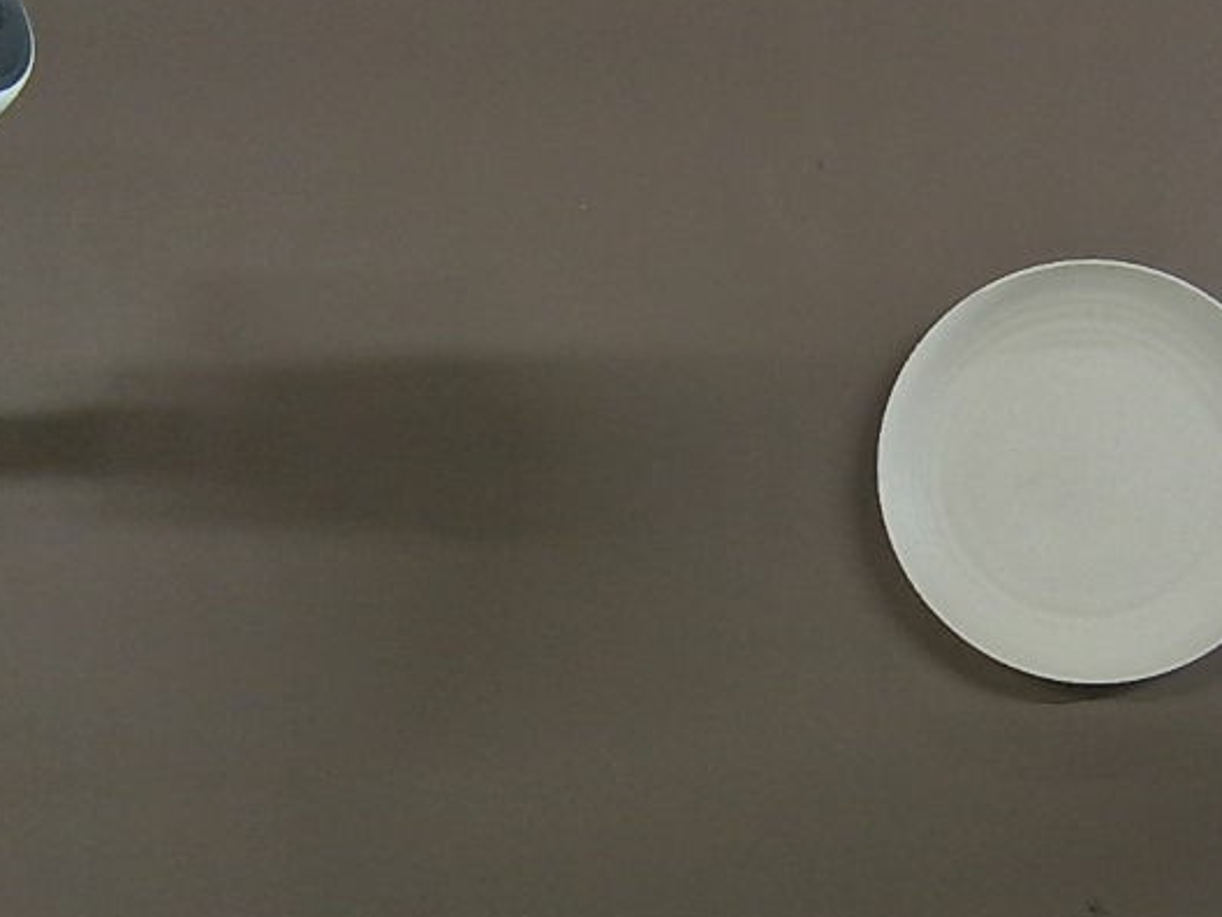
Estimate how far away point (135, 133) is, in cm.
88.1
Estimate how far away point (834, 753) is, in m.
0.84
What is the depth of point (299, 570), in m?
0.85
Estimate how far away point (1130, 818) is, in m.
0.84
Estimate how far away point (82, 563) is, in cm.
84.7
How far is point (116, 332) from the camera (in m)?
0.87
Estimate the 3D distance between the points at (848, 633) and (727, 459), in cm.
11.5
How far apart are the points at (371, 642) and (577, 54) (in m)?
0.34
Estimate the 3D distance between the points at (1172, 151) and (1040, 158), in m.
0.07
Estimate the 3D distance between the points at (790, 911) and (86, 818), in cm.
37.5
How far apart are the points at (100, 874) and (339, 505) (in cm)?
22.7
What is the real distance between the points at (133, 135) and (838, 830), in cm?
54.5
